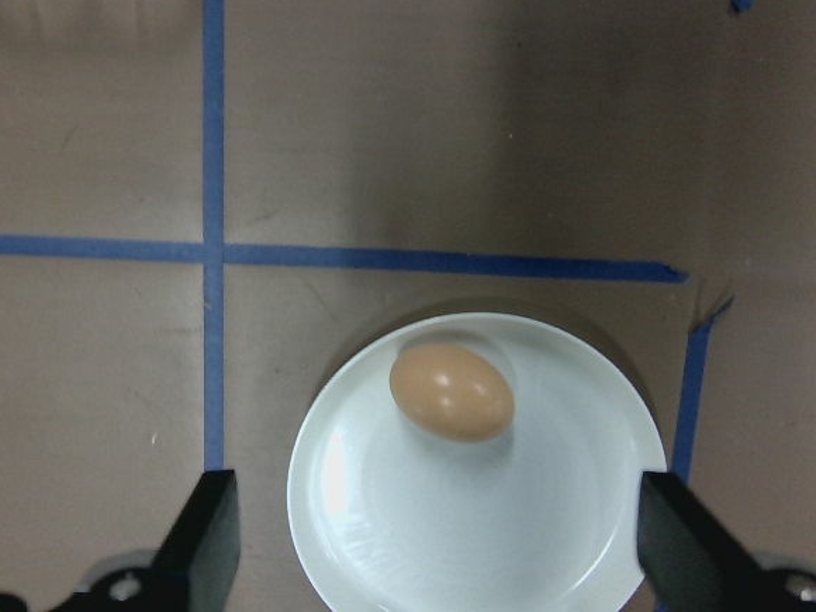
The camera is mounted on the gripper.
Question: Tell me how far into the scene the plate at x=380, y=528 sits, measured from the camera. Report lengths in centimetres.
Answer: 33.3 cm

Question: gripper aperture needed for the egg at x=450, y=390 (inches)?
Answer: 2.4 in

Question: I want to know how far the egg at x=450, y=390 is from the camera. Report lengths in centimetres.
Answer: 28.8 cm

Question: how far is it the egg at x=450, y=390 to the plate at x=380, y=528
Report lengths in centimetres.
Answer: 9.5 cm

